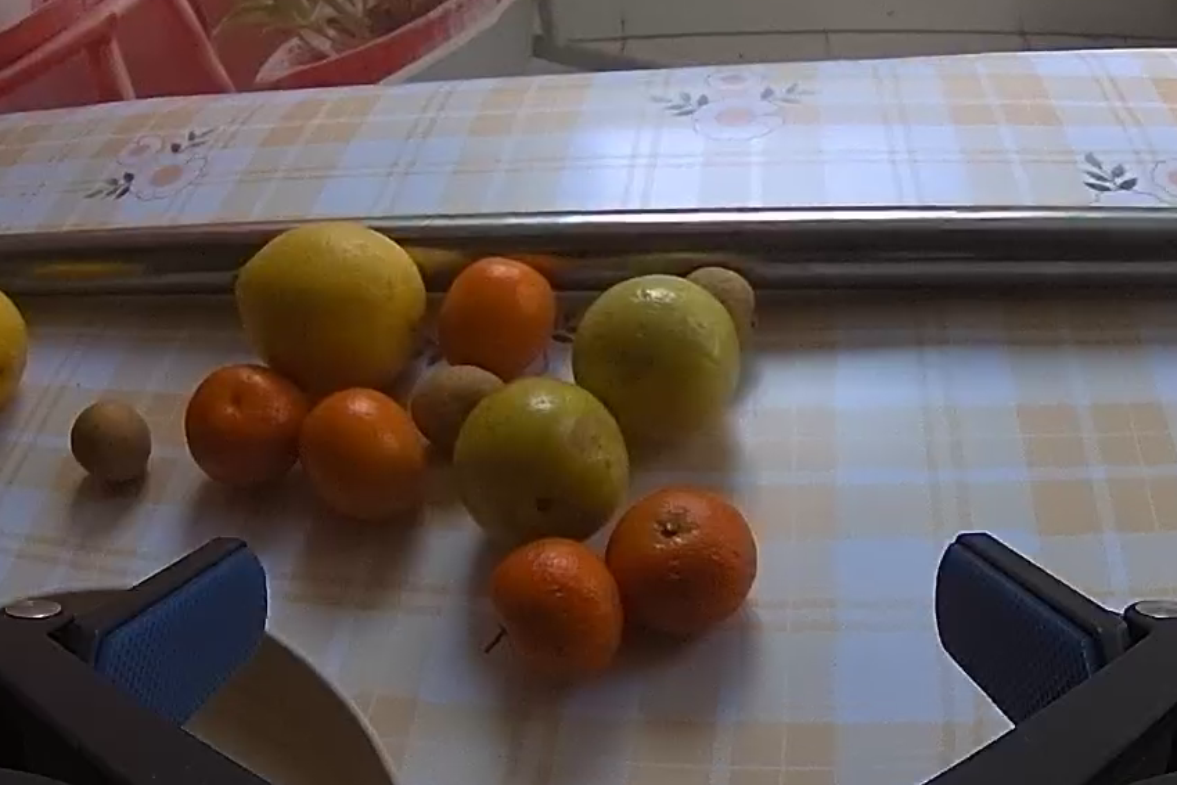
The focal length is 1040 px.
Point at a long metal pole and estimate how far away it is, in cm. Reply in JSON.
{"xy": [783, 249], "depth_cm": 32.9}
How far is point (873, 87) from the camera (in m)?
0.440
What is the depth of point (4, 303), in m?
0.339
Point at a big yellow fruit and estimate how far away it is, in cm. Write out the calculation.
Location: (328, 299)
Endpoints: (243, 321), (425, 293)
Span in the image = sqrt((425 - 243)^2 + (321 - 293)^2) = 184 px
True span ≈ 5.9 cm
Distance = focal length * true span / span in the image = 1040 * 5.9 / 184 = 33.3 cm
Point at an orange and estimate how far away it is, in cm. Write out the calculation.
Location: (497, 312)
Endpoints: (444, 299), (551, 332)
Span in the image = sqrt((551 - 444)^2 + (332 - 299)^2) = 112 px
True span ≈ 3.5 cm
Distance = focal length * true span / span in the image = 1040 * 3.5 / 112 = 32.5 cm
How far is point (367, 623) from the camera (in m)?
0.268
